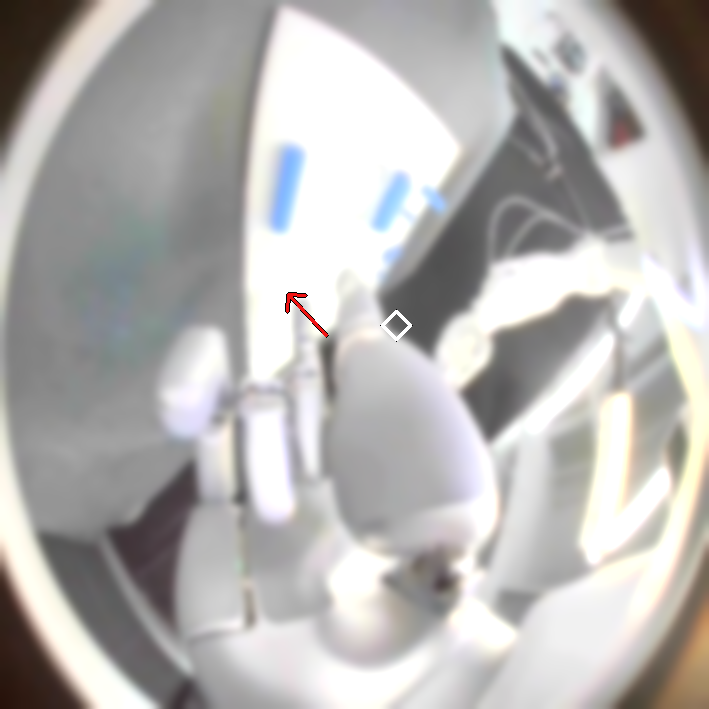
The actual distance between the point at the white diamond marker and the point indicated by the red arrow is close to 0.951 m.
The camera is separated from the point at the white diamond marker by 1.109 m.
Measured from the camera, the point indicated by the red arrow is 0.226 m away.
